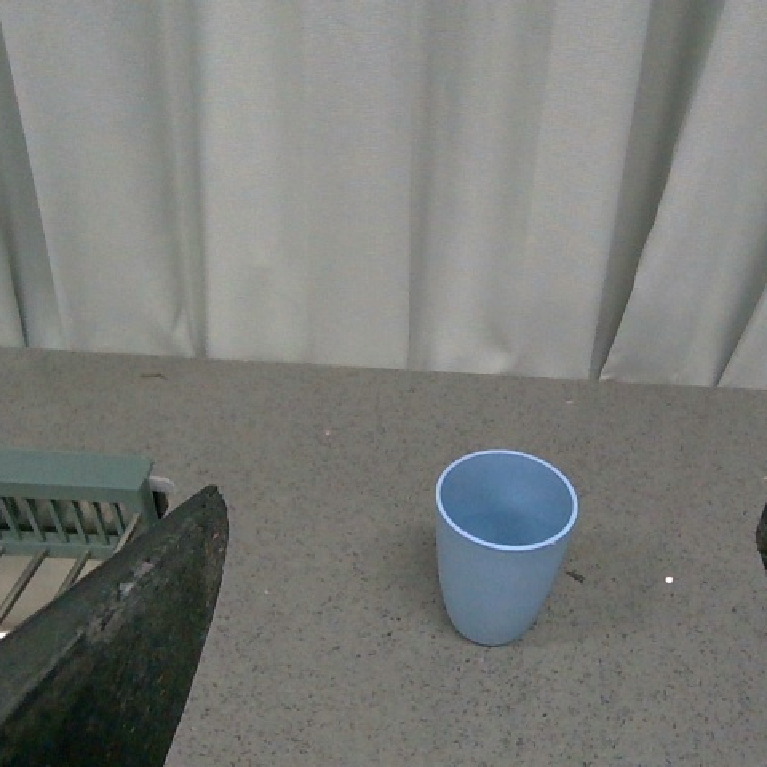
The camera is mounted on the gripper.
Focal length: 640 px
### How far left or right should I steer the arm to line up with the blue cup at (505, 504)?
Right 1.6 inches

### By how much should the gripper move forward to bring its tips level with the blue cup at (505, 504)?
9.3 inches

